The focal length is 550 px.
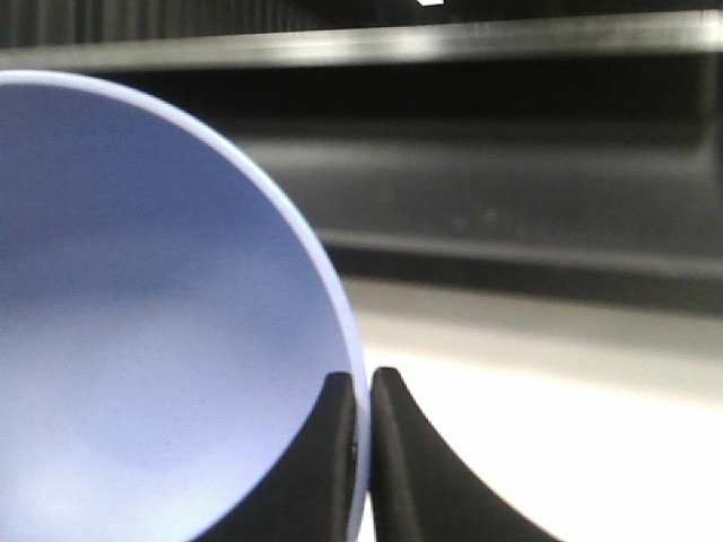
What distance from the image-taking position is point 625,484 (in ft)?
1.092

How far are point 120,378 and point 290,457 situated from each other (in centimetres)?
10.3

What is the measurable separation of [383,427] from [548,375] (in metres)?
0.285

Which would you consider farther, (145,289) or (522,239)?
(522,239)

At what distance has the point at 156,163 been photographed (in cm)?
13.9

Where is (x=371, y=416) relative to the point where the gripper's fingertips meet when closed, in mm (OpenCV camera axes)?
(0, -4, -20)

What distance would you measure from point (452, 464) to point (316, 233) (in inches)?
11.64

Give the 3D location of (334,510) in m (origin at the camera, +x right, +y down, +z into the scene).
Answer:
(-0.004, 0.030, 0.067)

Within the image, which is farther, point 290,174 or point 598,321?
point 290,174

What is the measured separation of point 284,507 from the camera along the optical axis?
0.068 metres

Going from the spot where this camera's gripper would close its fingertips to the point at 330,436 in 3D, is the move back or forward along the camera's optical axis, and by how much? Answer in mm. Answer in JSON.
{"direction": "back", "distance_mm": 32}

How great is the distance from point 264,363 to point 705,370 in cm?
28.0

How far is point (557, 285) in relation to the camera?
1.069 ft

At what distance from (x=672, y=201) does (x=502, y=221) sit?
0.087 m

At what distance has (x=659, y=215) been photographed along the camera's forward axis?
29.3cm

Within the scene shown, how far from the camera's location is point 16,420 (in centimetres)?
15.9

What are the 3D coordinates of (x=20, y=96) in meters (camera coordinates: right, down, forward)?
(-0.074, -0.035, 0.119)

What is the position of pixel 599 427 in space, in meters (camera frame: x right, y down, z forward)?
(0.141, 0.102, 0.338)

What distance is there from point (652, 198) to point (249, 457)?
249 mm

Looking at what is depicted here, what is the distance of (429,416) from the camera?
0.371 meters

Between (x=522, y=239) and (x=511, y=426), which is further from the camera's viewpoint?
(x=511, y=426)

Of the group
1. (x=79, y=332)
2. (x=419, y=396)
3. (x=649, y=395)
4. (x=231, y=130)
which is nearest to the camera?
(x=79, y=332)

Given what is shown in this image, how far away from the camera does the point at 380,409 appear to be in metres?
0.095

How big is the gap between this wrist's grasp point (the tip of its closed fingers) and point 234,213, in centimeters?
6.1

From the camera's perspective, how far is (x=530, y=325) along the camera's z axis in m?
0.351

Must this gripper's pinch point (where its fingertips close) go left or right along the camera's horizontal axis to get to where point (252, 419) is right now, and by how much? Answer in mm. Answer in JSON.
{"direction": "left", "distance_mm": 33}

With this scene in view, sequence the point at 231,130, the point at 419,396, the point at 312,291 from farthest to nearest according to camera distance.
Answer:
the point at 231,130, the point at 419,396, the point at 312,291
